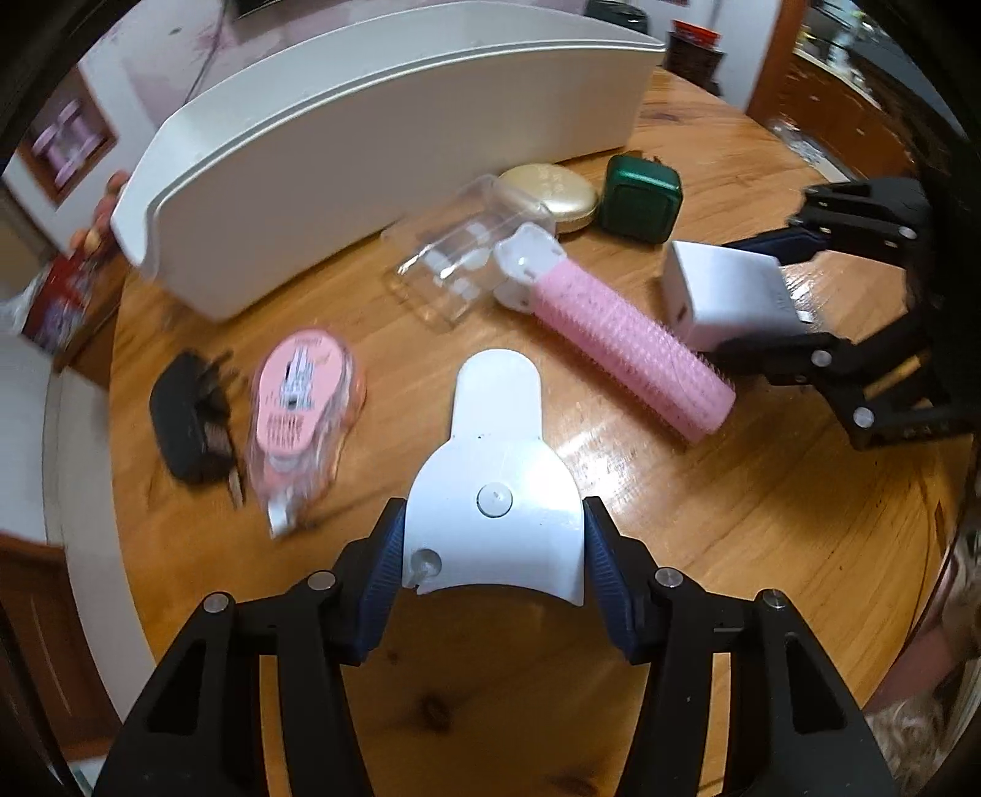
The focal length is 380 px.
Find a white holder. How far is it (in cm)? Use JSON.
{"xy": [495, 460], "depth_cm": 11.6}
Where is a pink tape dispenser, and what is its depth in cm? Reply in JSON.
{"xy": [307, 403], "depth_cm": 12.4}
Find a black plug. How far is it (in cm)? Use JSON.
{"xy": [189, 422], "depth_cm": 11.7}
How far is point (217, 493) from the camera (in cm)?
12.8
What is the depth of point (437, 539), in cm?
11.0
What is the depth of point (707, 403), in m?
0.120
